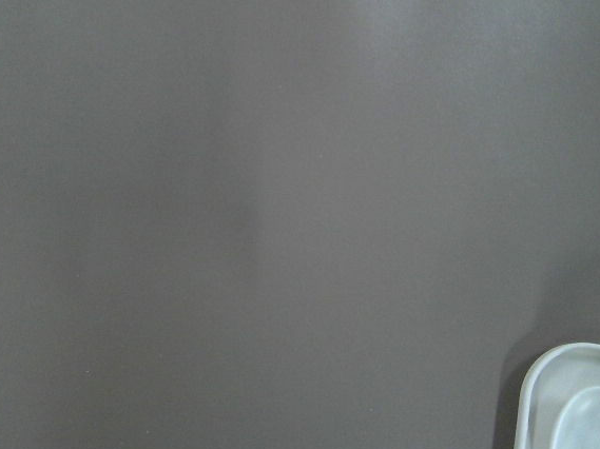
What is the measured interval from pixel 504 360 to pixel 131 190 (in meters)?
0.23

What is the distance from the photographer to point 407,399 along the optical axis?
27.1 cm

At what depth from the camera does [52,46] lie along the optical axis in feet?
0.90

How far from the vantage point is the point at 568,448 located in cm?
26.4

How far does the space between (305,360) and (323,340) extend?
15mm

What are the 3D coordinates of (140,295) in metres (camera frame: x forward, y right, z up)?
(0.265, -0.087, -0.039)

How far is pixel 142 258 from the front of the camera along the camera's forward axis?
0.875ft

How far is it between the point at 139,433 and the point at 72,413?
0.122 ft

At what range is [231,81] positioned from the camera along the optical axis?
28.2 centimetres

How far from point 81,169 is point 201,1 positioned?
11.8 centimetres

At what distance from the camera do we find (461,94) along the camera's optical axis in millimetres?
294

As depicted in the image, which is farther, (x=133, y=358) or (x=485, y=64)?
(x=485, y=64)

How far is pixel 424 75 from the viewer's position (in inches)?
11.55

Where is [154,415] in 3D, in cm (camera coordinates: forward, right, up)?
(25.8, -7.8, -10.2)

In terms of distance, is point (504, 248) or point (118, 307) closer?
point (118, 307)

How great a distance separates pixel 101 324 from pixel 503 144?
250 mm

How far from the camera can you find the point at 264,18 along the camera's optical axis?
28.8 cm

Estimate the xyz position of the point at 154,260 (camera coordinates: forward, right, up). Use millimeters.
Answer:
(267, -80, -20)

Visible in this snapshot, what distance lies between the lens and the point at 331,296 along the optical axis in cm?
27.4

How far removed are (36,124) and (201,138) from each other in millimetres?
91
